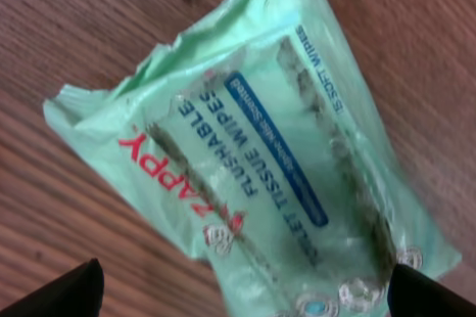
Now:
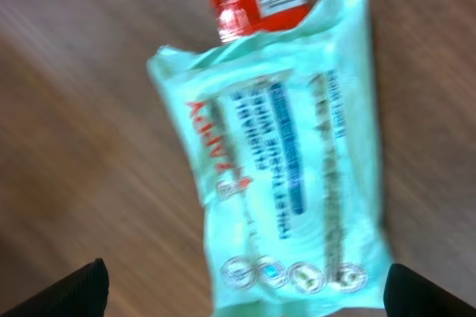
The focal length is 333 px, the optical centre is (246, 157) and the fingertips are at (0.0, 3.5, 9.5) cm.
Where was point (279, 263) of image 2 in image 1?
[321, 293]
